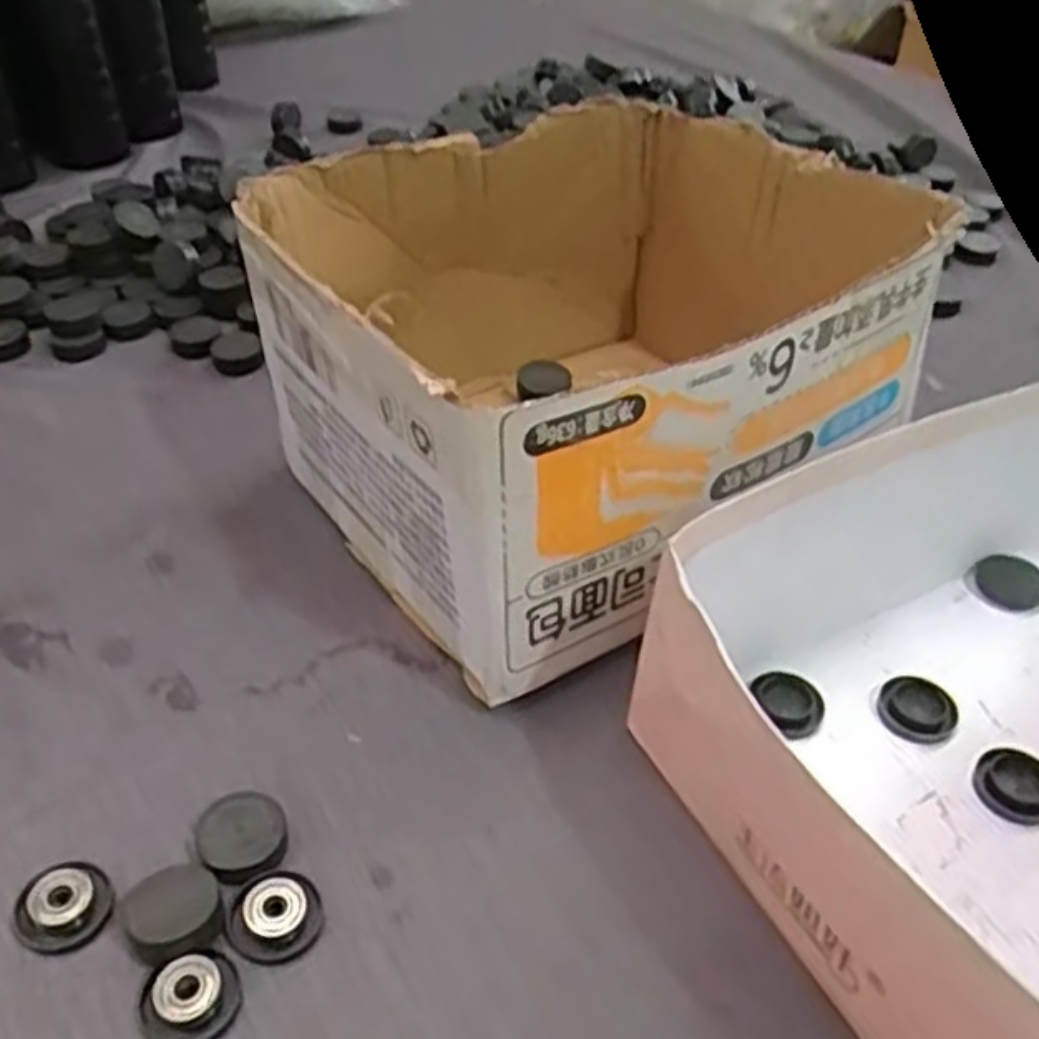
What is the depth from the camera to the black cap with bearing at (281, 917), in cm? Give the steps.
Edge pixels: (226, 918), (324, 918)
Physical size across the view ≈ 3.4 cm
Size in pixels = 324 - 226 = 98 px
Focal length ≈ 1020 px
Distance from the camera = focal length * physical size / size in pixels = 1020 * 3.4 / 98 = 35.4 cm
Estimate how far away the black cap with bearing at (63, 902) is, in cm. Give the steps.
Edge pixels: (13, 908), (113, 908)
Physical size across the view ≈ 3.5 cm
Size in pixels = 113 - 13 = 100 px
Distance from the camera = focal length * physical size / size in pixels = 1020 * 3.5 / 100 = 35.7 cm
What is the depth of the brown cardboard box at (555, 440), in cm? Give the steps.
Edge pixels: (234, 217), (967, 217)
Physical size across the view ≈ 36.8 cm
Size in pixels = 967 - 234 = 733 px
Distance from the camera = focal length * physical size / size in pixels = 1020 * 36.8 / 733 = 51.2 cm
